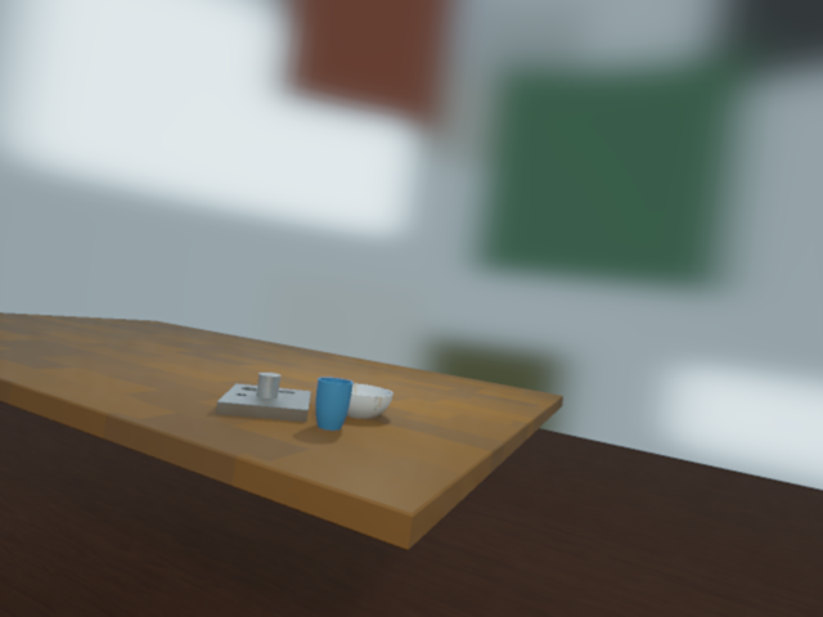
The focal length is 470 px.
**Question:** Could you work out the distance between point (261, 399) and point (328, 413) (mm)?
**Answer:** 116 millimetres

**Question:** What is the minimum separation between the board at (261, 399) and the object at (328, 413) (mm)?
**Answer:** 13 millimetres

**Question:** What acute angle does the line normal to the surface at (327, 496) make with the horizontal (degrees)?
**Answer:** 1 degree

